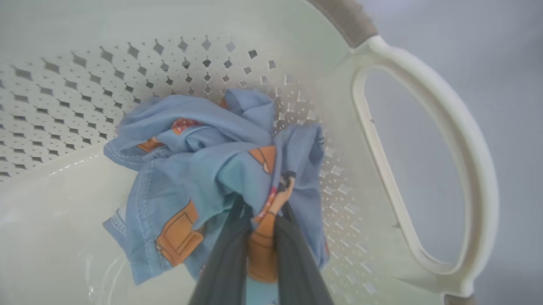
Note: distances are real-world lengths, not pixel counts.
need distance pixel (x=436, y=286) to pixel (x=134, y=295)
22.7 cm
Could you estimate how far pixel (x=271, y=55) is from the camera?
13.3 cm
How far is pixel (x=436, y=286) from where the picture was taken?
10.2 cm
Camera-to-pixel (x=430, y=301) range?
10.4 cm
